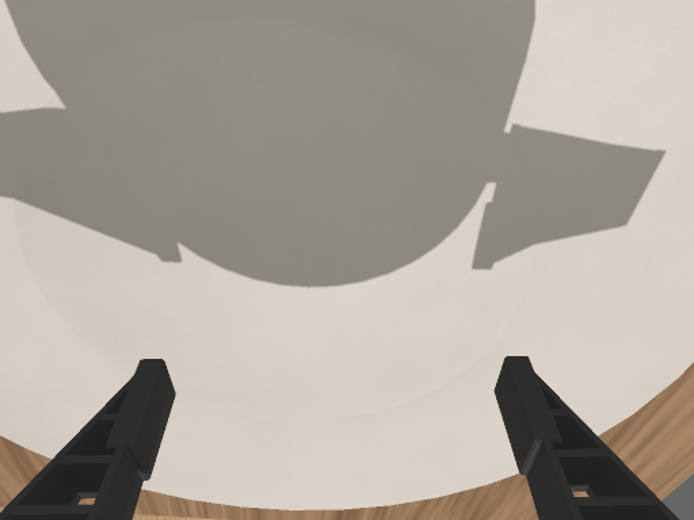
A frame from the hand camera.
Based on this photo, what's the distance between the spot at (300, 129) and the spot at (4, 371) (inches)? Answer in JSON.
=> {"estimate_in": 6}
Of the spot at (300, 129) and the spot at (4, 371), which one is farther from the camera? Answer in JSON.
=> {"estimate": "spot at (4, 371)"}
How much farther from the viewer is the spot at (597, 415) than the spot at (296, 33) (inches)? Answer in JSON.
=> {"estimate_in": 3}
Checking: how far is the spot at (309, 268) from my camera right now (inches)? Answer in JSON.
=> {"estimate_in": 6}
